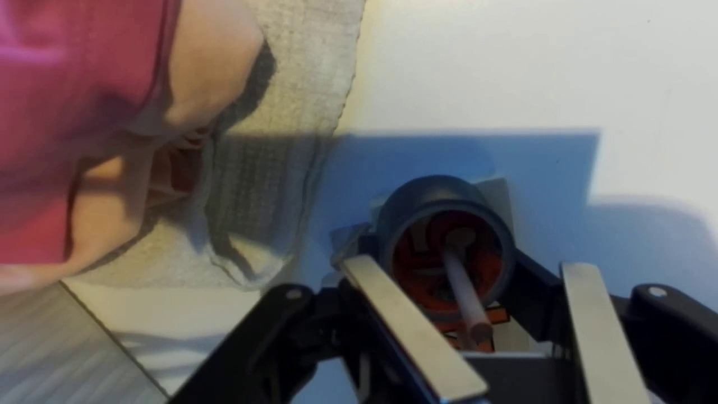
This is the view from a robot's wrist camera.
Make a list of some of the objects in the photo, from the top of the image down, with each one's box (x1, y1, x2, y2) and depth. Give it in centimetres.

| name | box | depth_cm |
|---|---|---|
| beige cloth | [72, 0, 363, 290] | 17.4 |
| pink and peach fabric | [0, 0, 263, 294] | 10.6 |

